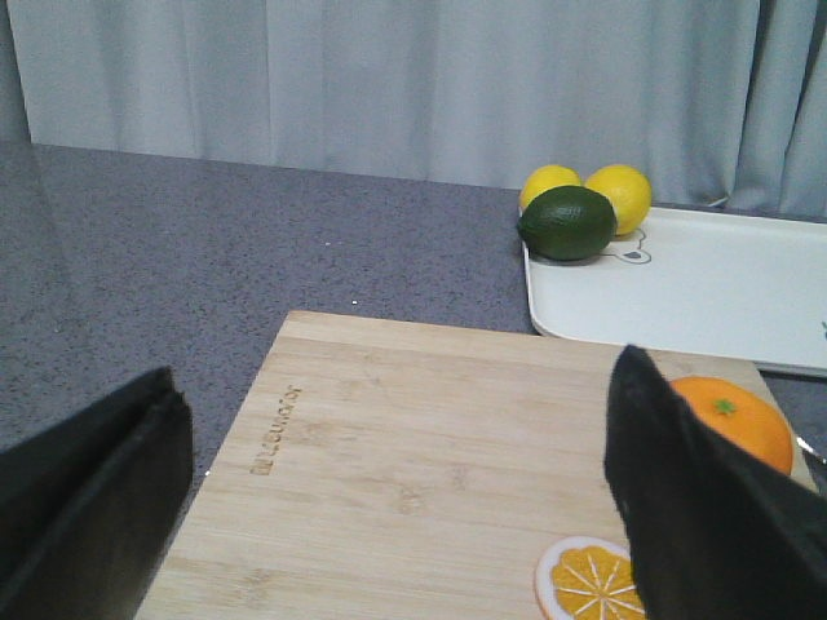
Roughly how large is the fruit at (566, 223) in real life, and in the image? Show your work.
Actual span ≈ 8.4 cm
Endpoints: (518, 223), (615, 223)
Span in the image = 615 - 518 = 97 px
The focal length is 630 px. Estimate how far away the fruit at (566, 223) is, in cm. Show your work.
Distance = focal length · actual span / span in the image = 630 · 8.4 / 97 = 54.6 cm
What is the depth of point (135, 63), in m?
0.710
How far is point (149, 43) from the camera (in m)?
0.697
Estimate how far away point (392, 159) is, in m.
0.737
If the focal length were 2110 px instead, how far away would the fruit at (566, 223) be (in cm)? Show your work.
Distance = focal length · actual span / span in the image = 2110 · 8.4 / 97 = 182.7 cm
